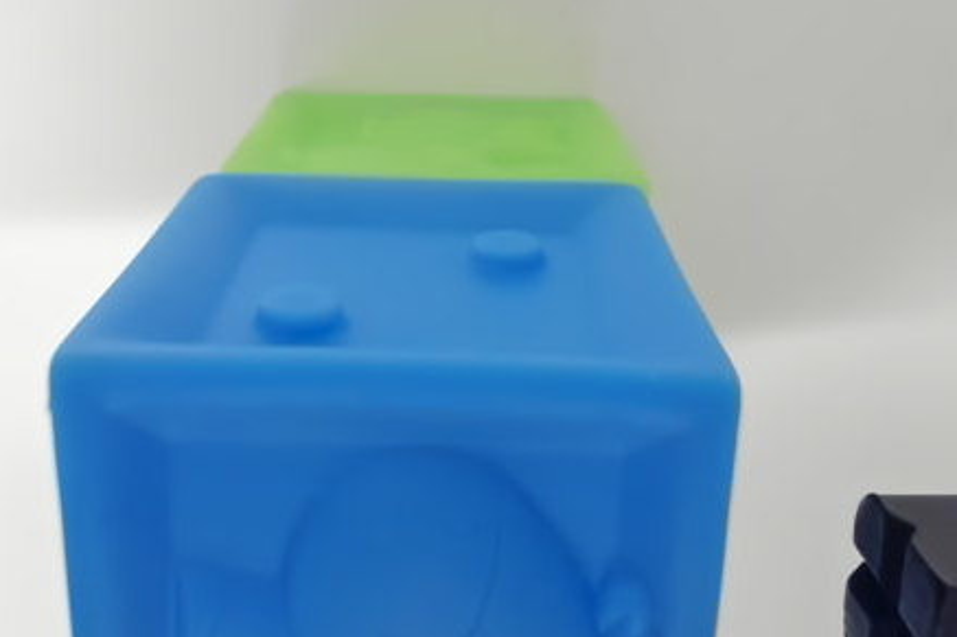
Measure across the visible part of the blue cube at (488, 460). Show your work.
Physical span ≈ 5.3 cm
Endpoints: (60, 460), (732, 460)
Span in the image = 732 - 60 = 672 px
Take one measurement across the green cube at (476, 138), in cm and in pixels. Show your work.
Physical span ≈ 5.9 cm
Endpoints: (252, 129), (626, 144)
Span in the image = √((626 - 252)² + (144 - 129)²) = 374 px
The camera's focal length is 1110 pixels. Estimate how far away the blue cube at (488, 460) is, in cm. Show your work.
Distance = focal length · physical span / span in the image = 1110 · 5.3 / 672 = 8.8 cm
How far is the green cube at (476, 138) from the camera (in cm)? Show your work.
Distance = focal length · physical span / span in the image = 1110 · 5.9 / 374 = 17.5 cm
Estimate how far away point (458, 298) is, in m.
0.104
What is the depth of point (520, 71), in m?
0.184
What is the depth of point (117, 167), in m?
0.190
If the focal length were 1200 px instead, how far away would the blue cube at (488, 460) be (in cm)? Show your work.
Distance = focal length · physical span / span in the image = 1200 · 5.3 / 672 = 9.5 cm
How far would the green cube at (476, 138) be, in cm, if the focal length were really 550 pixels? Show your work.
Distance = focal length · physical span / span in the image = 550 · 5.9 / 374 = 8.7 cm
